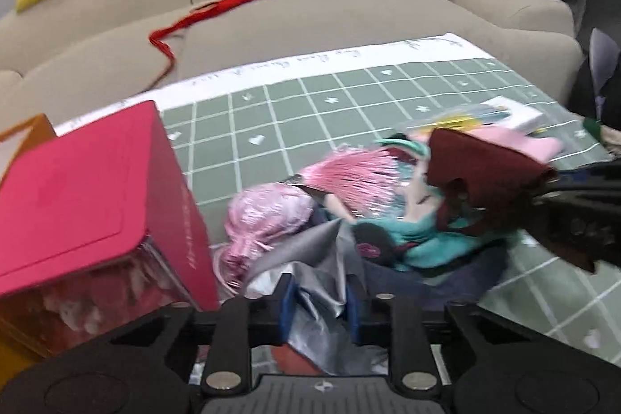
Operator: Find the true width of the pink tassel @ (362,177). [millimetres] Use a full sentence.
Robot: The pink tassel @ (362,177) is roughly 73 millimetres across.
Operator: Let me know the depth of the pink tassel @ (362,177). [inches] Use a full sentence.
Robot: The pink tassel @ (362,177) has a depth from the camera of 9.4 inches.
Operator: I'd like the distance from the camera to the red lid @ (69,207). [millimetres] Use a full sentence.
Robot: The z-distance from the camera to the red lid @ (69,207) is 116 millimetres.
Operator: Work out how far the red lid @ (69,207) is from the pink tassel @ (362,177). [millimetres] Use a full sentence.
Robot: The straight-line distance between the red lid @ (69,207) and the pink tassel @ (362,177) is 188 millimetres.
